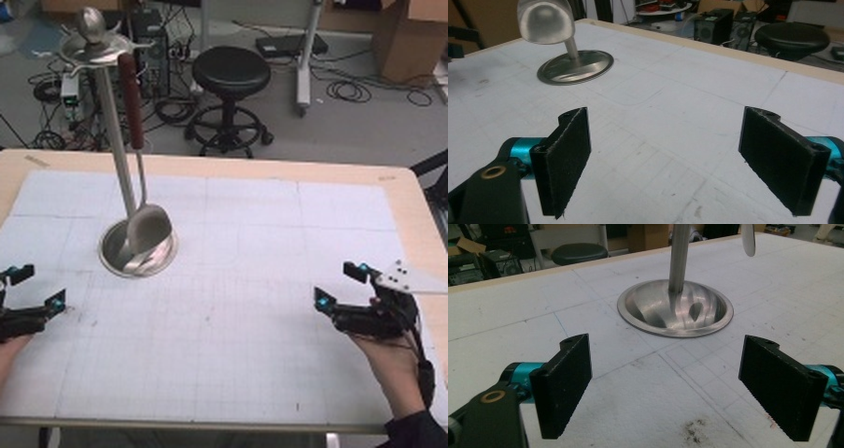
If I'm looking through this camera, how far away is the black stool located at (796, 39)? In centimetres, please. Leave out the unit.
94.2

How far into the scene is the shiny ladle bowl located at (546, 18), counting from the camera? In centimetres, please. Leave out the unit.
32.2

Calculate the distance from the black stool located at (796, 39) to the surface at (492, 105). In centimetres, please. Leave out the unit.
113.8

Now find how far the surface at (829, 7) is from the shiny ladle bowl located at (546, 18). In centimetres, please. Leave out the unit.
180.4

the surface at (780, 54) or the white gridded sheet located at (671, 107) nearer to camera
white gridded sheet located at (671, 107)

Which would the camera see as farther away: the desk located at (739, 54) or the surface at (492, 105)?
desk located at (739, 54)

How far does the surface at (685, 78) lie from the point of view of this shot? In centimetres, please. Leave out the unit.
35.0

